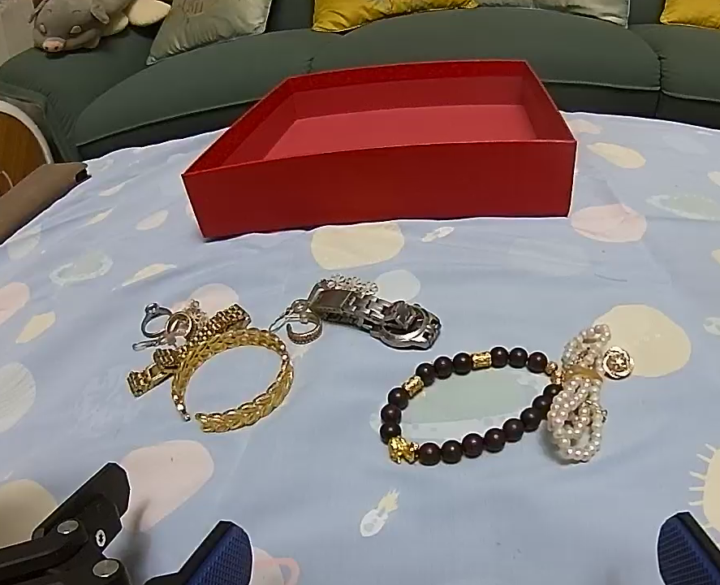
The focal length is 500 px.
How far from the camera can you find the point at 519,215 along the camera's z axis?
287mm

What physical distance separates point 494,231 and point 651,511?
18.3cm

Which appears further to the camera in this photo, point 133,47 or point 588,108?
point 133,47

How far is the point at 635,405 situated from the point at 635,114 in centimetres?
91.2

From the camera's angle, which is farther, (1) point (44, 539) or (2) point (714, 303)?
(2) point (714, 303)

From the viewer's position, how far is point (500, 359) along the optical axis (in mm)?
197

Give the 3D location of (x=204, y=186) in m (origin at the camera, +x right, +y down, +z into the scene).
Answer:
(-0.101, -0.069, 0.306)

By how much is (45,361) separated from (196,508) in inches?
6.65

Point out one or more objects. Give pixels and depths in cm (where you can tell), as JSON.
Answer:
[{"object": "gold cuff bangle", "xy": [231, 379]}, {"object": "red box", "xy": [385, 172], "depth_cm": 28.4}, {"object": "dark bead bracelet", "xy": [471, 408]}, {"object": "silver watch", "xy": [381, 318], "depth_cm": 22.0}]

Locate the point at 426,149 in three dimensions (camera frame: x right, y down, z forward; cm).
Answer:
(3.5, -8.0, 27.1)

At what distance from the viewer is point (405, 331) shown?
0.22m

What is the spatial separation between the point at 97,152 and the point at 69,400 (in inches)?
46.73

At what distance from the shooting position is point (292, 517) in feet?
0.53

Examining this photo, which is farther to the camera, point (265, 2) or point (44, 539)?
point (265, 2)

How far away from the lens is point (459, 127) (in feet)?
1.40

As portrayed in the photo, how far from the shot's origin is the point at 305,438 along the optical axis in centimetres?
18.8

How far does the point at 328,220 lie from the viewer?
0.31 meters

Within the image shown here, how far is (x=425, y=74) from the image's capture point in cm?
46.2
